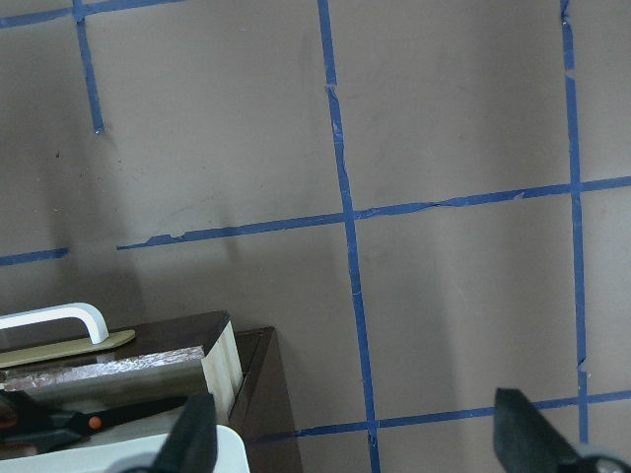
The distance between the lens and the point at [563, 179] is 47.5 cm.
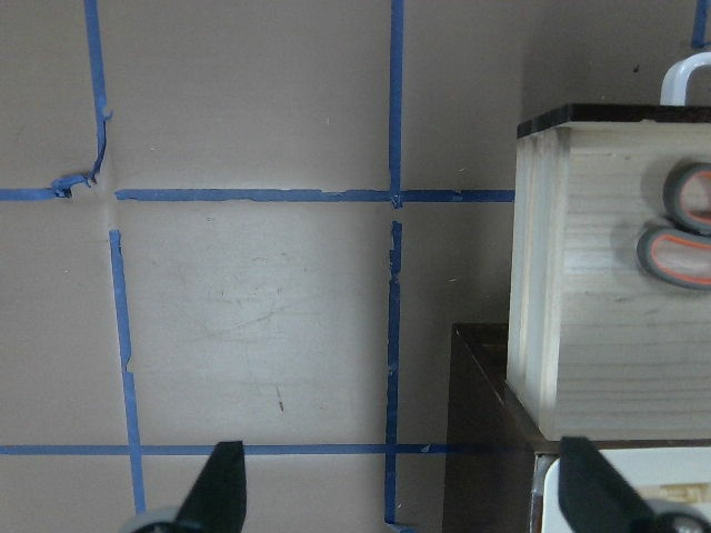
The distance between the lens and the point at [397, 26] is 40.8 cm.
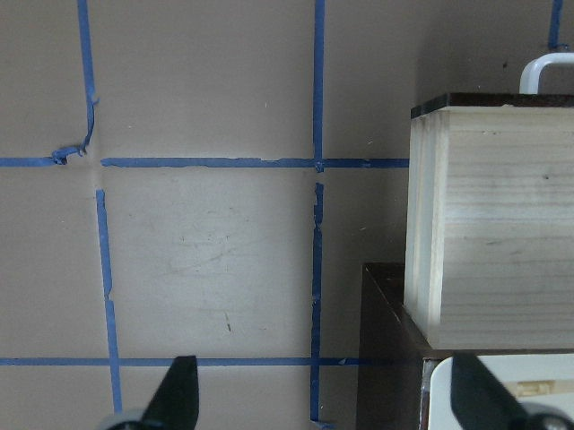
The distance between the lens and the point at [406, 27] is 42.7 cm.
